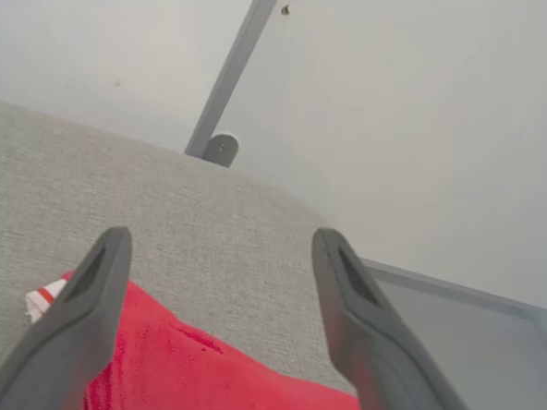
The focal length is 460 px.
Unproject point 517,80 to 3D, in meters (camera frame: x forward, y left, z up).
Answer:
(0.691, -0.352, 0.181)

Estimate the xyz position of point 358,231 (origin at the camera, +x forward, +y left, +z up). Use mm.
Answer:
(861, -149, -47)

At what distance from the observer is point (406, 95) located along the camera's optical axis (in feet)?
2.190

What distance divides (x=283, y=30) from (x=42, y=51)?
28.5 centimetres

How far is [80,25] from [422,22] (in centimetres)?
41.8

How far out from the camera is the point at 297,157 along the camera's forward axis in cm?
71.1

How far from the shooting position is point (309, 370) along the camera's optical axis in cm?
29.8

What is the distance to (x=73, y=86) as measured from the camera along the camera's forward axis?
1.559 feet

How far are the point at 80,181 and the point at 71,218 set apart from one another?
0.037 metres

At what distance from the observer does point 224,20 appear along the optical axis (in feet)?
1.515

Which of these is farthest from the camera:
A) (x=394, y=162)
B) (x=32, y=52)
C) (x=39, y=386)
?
(x=394, y=162)

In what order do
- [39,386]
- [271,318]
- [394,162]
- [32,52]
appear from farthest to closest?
[394,162] > [32,52] > [271,318] > [39,386]

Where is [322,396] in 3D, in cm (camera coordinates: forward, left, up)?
(27.4, -2.7, -10.8)

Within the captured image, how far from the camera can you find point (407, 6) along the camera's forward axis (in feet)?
1.857

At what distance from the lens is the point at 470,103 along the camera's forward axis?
0.706 m

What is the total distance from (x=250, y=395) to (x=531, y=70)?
0.650 metres

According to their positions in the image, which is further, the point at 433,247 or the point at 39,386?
the point at 433,247

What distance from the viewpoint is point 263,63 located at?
23.03 inches

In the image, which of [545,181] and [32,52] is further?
[545,181]

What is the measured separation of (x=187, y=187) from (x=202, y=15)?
20.3 centimetres

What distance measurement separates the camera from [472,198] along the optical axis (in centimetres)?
86.9

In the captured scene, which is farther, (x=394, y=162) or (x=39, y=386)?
(x=394, y=162)

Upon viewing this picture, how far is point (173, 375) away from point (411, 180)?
63.7 centimetres
